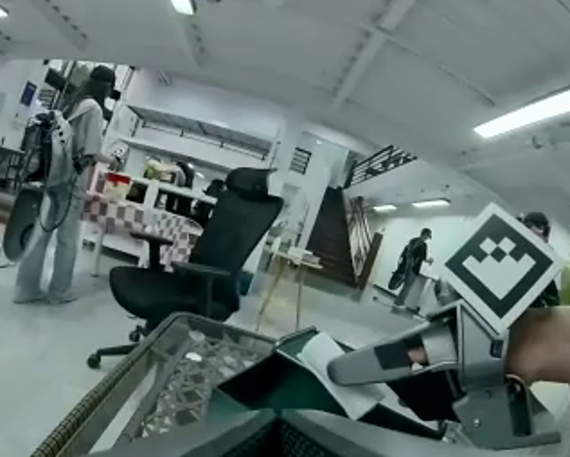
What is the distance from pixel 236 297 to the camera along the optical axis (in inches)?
47.76

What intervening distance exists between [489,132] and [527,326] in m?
2.928

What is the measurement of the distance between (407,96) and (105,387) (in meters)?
3.595

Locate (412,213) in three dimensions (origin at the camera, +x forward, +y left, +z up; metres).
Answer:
(5.786, -2.830, 0.405)

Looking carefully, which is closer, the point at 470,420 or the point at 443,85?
the point at 470,420

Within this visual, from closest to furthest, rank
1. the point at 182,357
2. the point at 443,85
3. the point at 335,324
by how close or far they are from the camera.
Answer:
the point at 182,357 < the point at 443,85 < the point at 335,324

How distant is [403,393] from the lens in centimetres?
18.6

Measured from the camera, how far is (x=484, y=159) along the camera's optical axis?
10.368ft

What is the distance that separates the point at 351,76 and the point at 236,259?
251.7cm

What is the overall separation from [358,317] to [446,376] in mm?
4034

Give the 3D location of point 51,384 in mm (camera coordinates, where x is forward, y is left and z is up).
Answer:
(820, 1025, -623)

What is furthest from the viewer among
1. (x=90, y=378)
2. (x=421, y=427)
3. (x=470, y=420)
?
(x=90, y=378)

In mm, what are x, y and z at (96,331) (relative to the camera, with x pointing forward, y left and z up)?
(1331, 1130, -573)

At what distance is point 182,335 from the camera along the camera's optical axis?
441mm

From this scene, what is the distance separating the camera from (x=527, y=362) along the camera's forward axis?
5.41 inches

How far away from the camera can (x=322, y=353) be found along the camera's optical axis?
21.2 cm

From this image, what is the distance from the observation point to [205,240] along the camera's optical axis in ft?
4.715

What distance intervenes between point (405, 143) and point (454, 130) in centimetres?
67.0

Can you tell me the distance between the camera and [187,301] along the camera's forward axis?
40.17 inches

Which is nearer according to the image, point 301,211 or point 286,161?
point 286,161

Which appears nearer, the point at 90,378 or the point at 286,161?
the point at 90,378

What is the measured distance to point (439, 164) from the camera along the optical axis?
368.1 cm

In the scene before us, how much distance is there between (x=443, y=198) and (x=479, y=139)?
6.288 feet
